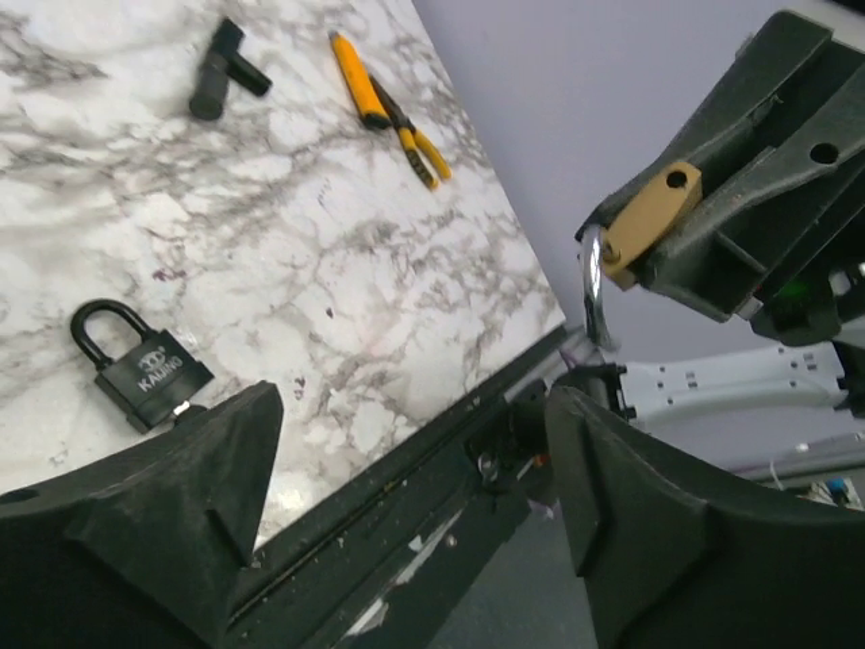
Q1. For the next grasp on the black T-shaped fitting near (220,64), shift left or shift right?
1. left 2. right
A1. 1

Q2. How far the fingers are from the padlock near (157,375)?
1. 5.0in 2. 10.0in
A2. 2

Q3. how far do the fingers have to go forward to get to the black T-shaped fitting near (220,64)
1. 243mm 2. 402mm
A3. 2

